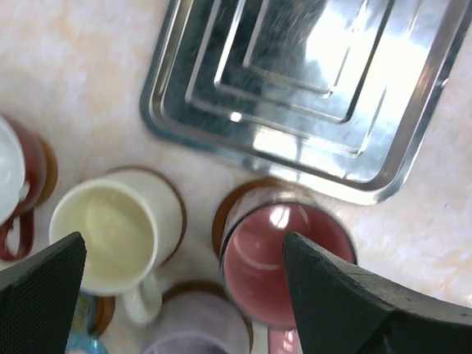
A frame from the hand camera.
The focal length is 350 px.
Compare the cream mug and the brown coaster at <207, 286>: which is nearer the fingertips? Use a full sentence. Of the cream mug and the brown coaster at <207, 286>, the one the claw is nearest to is the cream mug.
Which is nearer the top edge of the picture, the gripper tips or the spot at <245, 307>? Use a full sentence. The gripper tips are closer to the top edge than the spot at <245, 307>.
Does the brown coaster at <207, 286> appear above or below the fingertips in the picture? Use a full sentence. The brown coaster at <207, 286> appears below the fingertips in the picture.
